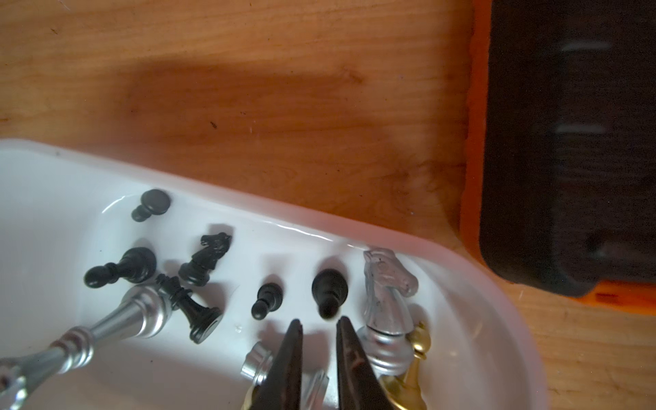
[request] Need depth of the black pawn at column 330, row 290 from the camera. [centimetres]
[reply] 12.4cm.
[request] Along the viewing direction, how far away is the point at column 245, row 133, in centimetres?
[reply] 14.8cm.
[request] Compute the depth of the point at column 332, row 220 in camera coordinates. [centimetres]
[reply] 7.5cm.
[request] I'm trying to tell which is farther from the camera, the silver knight at column 386, row 287 or the black knight at column 208, row 258.
[reply] The black knight.
[request] Find the distance between the silver knight at column 386, row 287 and the black pawn at column 330, row 290. [centimetres]
[reply] 3.0cm.
